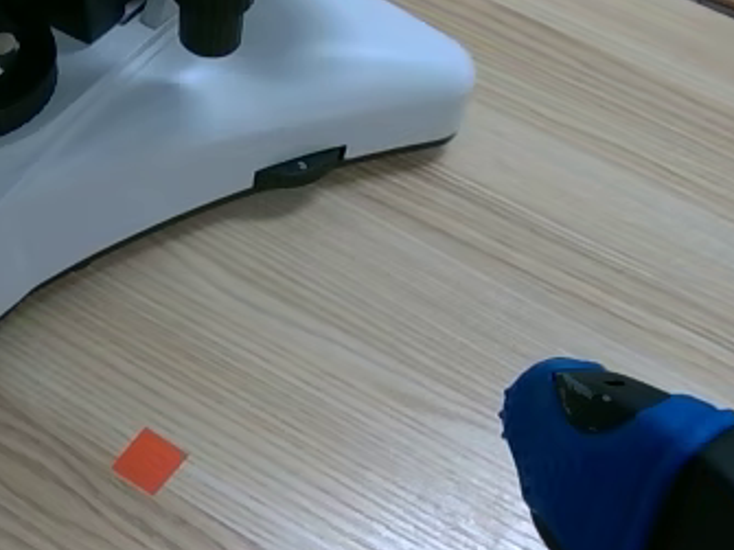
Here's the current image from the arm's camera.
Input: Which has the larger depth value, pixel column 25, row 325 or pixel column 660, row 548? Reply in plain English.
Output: My answer is pixel column 25, row 325.
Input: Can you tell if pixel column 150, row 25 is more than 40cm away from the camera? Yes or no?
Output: No.
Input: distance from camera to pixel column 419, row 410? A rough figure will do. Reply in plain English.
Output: The camera is 33cm from pixel column 419, row 410.
